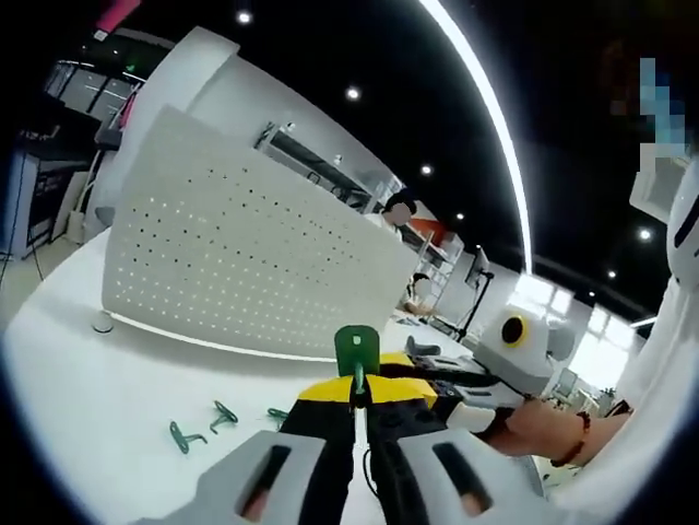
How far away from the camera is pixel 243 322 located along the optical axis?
16.15 inches

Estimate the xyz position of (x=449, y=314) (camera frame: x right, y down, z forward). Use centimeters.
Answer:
(222.8, 109.7, 508.5)

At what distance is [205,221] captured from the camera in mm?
311

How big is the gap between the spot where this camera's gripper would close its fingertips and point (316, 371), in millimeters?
450

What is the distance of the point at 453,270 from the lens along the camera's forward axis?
5.404m

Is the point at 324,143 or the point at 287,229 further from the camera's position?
the point at 324,143

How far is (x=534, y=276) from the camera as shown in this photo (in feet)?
15.169

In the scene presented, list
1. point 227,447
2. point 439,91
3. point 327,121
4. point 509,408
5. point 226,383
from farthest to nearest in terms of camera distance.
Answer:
point 327,121 > point 439,91 > point 226,383 > point 227,447 > point 509,408

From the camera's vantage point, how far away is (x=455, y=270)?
542.4cm

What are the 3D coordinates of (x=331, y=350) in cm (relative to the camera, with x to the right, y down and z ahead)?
(-6.4, 21.9, 58.6)

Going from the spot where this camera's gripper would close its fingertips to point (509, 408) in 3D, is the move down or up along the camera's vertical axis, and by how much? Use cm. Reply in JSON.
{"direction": "down", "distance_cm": 5.4}

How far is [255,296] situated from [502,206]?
4292 mm

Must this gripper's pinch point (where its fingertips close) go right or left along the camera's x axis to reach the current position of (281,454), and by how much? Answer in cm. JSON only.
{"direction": "left", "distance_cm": 2.0}

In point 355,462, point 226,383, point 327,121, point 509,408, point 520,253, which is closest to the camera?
point 509,408

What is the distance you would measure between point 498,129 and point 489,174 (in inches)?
64.29

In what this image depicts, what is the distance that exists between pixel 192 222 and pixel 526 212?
3.383 metres

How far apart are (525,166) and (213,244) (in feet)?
10.989

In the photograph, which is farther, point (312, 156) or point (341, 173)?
point (341, 173)

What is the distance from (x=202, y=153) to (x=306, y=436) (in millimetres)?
382

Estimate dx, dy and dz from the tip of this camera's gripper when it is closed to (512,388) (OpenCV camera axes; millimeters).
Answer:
(129, 47, 11)

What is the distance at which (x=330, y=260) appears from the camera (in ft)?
1.593

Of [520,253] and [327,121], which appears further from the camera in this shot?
[520,253]

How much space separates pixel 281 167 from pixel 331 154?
2942mm

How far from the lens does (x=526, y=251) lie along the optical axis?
137.43 inches

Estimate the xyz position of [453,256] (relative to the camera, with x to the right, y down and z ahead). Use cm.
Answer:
(228.2, -26.9, 501.9)

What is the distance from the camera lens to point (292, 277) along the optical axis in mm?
444

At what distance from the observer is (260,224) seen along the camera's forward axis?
37.1 centimetres
